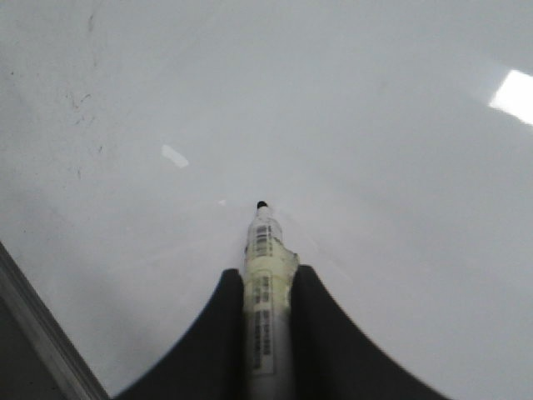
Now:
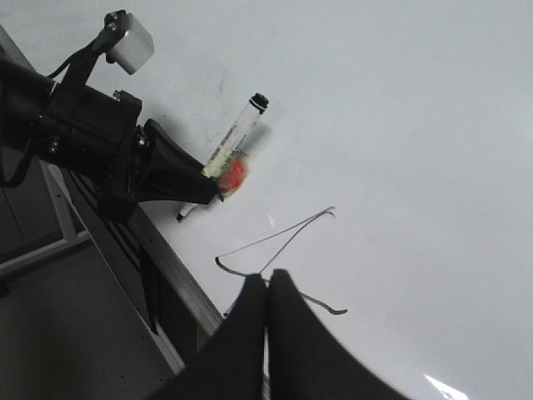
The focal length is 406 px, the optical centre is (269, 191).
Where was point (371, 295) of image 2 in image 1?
hidden
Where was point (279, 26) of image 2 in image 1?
out of view
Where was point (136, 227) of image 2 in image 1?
out of view
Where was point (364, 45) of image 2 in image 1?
out of view
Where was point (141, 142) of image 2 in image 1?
moved
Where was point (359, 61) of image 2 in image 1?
out of view
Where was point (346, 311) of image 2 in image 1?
hidden
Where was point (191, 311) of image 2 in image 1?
[42, 362]
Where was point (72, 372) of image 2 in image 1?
out of view
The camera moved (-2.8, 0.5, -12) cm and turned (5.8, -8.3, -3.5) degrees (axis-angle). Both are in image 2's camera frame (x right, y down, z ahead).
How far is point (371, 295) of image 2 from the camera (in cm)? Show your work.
Match in image 1: hidden, so can't triangulate
Depth by eye: about 28.6 cm
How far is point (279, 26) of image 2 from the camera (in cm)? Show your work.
Match in image 1: out of view, so can't triangulate
Depth by eye: about 37.8 cm
